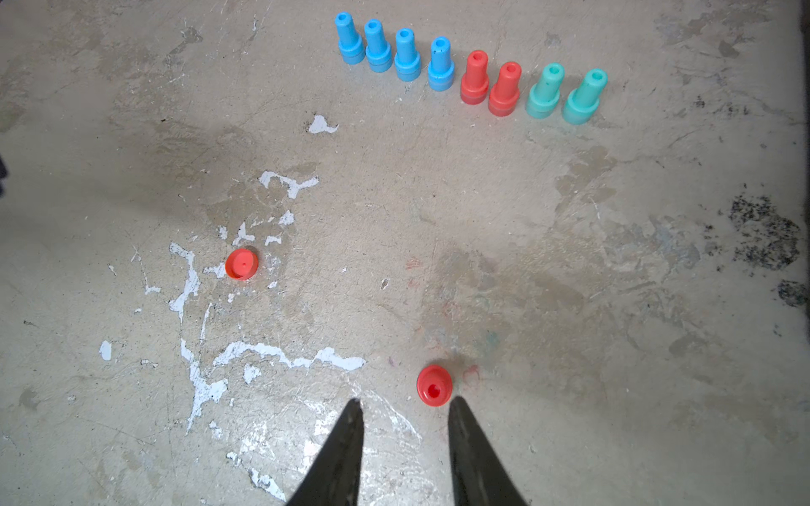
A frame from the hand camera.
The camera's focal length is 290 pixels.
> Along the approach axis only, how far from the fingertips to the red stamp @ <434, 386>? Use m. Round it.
0.07 m in the pointing direction.
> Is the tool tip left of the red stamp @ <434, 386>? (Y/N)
Y
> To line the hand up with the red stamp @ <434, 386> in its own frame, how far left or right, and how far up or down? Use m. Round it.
It's 0.02 m right and 0.07 m down in the gripper's frame.
